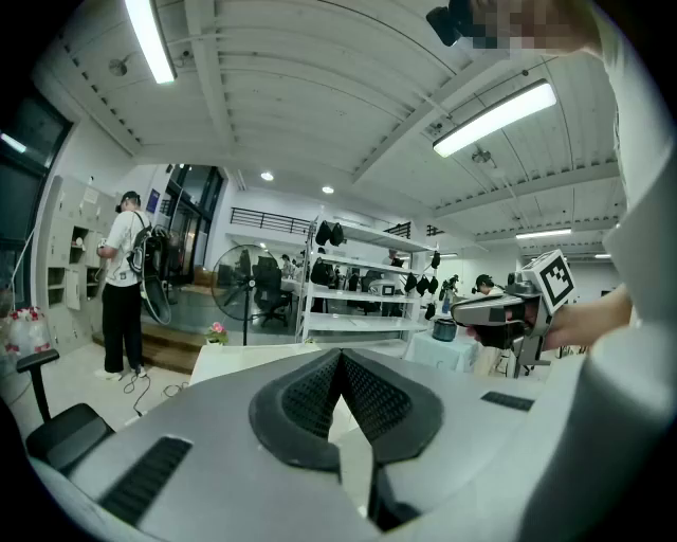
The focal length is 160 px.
(1) Can you see whether pixel (284, 338) or pixel (437, 341) is farther from the camera? Tell me briefly.
Solution: Probably pixel (284, 338).
(2) Can you see whether pixel (369, 323) or pixel (202, 273) is farther from the camera? Tell me briefly.
Solution: Probably pixel (202, 273).
(3) Can you see whether pixel (240, 308) or pixel (276, 222) is farther from the camera? Tell me briefly.
Solution: Probably pixel (276, 222).
